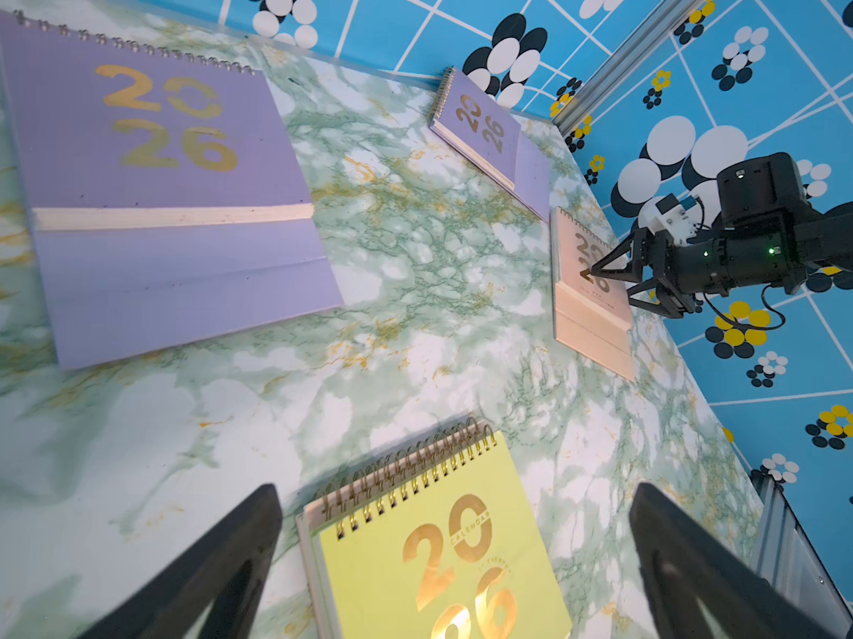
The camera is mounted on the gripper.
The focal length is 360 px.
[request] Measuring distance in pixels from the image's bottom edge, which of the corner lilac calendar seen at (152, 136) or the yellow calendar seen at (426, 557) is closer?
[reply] the yellow calendar
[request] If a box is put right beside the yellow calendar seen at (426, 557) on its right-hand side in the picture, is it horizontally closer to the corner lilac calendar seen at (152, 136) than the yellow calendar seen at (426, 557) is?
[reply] no
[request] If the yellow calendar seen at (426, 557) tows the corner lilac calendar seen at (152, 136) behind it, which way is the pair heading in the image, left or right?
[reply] right
